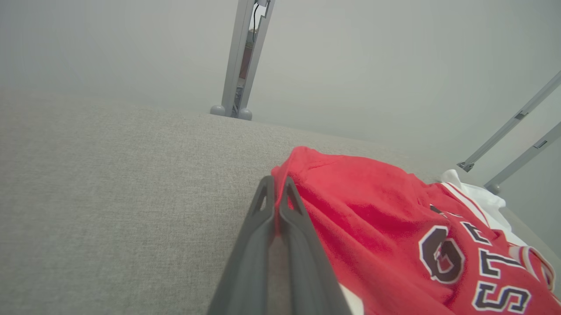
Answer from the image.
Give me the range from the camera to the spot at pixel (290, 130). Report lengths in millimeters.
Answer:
347 millimeters
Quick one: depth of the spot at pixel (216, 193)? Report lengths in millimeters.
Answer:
192 millimeters
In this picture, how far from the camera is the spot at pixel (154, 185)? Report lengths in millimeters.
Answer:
177 millimeters
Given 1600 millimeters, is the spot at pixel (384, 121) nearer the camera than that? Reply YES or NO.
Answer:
YES
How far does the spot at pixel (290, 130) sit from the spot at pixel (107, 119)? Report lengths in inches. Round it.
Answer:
9 inches
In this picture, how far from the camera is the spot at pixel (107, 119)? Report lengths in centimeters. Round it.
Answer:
23 centimeters
